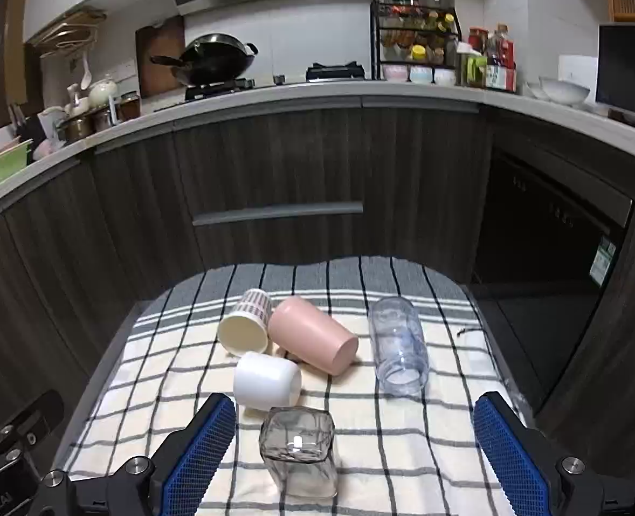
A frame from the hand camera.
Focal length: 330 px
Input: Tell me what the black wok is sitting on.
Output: The stove burner
Input: Depth to the cream striped cup at column 244, row 329, please. (Unit: cm) Roughly is fine.
Output: around 44 cm
Input: When you look at this picture and think about how far things are from the camera, which would you say is nearer, the pink cup at column 315, row 335 or the white cup at column 267, row 380?
Output: the white cup
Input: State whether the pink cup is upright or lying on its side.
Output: Lying on its side
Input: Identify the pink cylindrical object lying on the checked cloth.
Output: It is a pink cup.
Input: What distance separates point column 332, row 166 from the camera (cm)? Roughly is fine.
Output: around 101 cm
